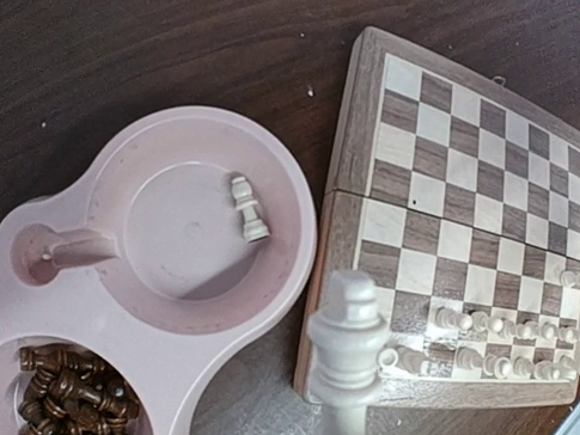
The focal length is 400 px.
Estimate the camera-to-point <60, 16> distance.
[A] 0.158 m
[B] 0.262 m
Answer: B
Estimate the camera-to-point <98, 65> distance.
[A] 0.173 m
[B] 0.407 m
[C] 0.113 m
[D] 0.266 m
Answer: D
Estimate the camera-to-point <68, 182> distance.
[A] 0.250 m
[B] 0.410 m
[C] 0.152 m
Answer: A
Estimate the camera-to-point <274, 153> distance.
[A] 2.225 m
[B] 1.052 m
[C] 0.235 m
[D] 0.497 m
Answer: C
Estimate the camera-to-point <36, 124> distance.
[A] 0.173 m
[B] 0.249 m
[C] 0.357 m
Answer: B
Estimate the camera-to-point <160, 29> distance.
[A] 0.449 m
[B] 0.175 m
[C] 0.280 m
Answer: C
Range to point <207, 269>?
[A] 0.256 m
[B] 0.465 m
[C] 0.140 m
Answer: A
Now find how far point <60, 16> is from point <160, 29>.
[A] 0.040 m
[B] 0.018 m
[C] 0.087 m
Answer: C
